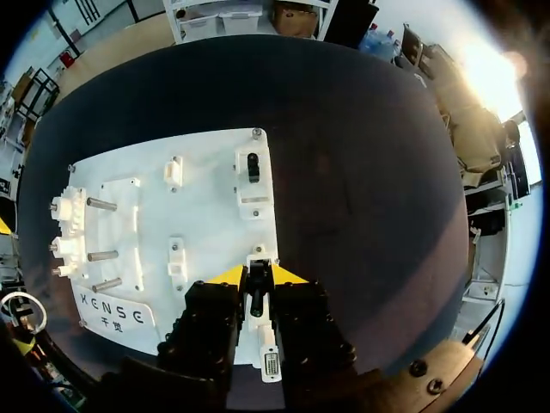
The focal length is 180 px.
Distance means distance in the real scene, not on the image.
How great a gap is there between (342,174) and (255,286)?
0.482 feet

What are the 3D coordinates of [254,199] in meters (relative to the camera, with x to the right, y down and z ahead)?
(-0.008, -0.002, 0.146)

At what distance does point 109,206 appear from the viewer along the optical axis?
0.136 m

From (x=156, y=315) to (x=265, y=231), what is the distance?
148 millimetres

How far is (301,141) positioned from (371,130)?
10.8 cm

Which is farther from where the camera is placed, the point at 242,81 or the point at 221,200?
the point at 242,81

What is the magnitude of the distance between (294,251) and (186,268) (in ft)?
0.339

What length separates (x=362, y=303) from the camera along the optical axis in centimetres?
16.0

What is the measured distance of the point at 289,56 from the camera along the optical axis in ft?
0.697

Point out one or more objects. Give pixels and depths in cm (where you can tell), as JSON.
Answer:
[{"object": "multi-pin socket", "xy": [268, 364]}, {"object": "white socket block", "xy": [259, 259]}, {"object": "small black plug", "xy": [256, 293], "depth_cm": 9.2}]

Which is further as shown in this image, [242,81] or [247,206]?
[242,81]

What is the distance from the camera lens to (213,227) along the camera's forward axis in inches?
6.26

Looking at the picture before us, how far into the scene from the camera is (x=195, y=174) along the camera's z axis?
0.546 ft

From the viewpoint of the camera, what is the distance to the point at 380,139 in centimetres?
19.7

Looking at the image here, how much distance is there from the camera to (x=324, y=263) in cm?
16.5

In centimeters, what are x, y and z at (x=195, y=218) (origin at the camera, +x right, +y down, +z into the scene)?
(-6.4, 1.6, 15.9)

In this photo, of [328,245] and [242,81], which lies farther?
[242,81]

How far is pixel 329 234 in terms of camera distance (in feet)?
0.559
